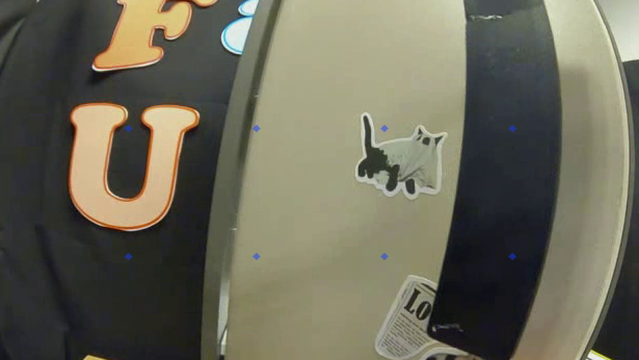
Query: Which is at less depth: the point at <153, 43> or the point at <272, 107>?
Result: point at <272, 107>
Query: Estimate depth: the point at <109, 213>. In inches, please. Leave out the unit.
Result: 25.1
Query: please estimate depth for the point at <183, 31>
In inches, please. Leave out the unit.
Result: 27.4
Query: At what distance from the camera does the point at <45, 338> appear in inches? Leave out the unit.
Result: 22.7
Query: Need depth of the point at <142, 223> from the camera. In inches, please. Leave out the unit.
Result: 25.8
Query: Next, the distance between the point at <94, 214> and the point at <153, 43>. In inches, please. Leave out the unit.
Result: 19.0
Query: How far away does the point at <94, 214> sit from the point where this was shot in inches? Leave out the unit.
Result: 24.8
